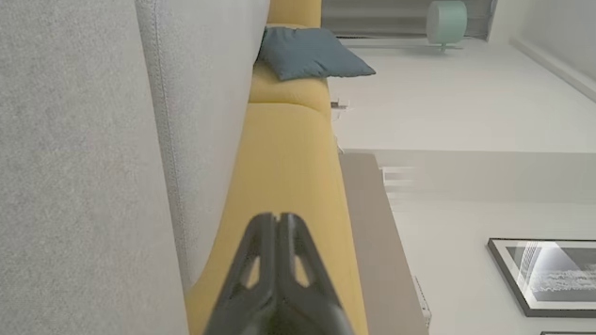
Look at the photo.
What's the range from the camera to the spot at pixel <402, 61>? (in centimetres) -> Its depth is about 330.6 cm.
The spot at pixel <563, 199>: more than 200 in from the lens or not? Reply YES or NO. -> NO
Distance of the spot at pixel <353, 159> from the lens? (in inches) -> Maybe 81.1 in.
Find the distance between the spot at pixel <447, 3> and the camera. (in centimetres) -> Roughly 325.2 cm from the viewpoint.
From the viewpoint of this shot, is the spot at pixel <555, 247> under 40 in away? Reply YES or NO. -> NO
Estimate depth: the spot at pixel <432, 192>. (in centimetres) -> It's roughly 224.7 cm from the lens.
